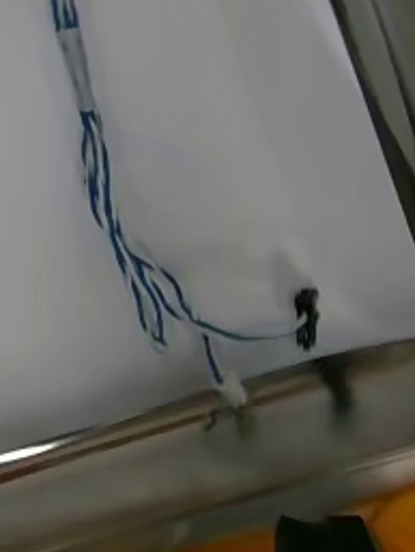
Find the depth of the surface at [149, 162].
20.1 centimetres

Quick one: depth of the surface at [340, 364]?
22.3 centimetres

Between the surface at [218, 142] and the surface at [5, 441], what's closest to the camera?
The surface at [218, 142]

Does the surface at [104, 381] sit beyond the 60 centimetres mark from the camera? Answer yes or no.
No

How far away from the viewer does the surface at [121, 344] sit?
22.3 centimetres

